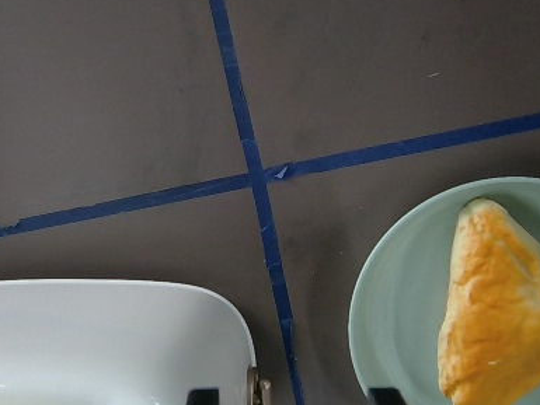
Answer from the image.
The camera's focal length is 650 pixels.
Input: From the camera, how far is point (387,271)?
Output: 43.5 centimetres, roughly.
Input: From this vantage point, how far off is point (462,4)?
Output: 40.9 centimetres, roughly.
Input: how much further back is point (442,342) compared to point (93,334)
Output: Close to 6.2 centimetres.
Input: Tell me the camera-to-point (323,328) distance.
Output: Its depth is about 45.7 centimetres.
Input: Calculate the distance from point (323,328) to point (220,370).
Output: 10.7 centimetres or so.
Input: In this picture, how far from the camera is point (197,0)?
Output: It's 42.4 centimetres away.
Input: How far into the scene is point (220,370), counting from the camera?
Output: About 37.2 centimetres from the camera.
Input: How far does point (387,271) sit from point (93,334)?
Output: The distance is about 19.4 centimetres.
